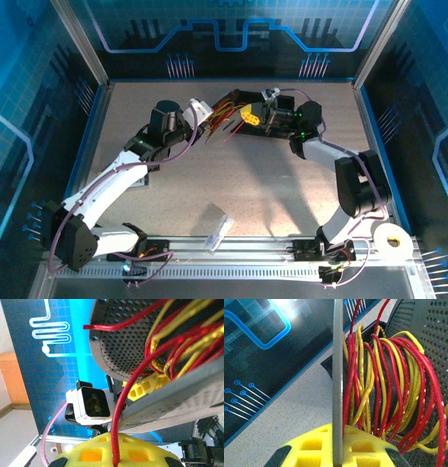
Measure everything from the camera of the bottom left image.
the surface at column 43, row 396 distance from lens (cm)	89
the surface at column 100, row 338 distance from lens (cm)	11
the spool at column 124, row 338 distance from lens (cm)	11
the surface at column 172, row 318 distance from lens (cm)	10
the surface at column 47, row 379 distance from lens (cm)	84
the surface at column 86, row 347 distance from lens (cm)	74
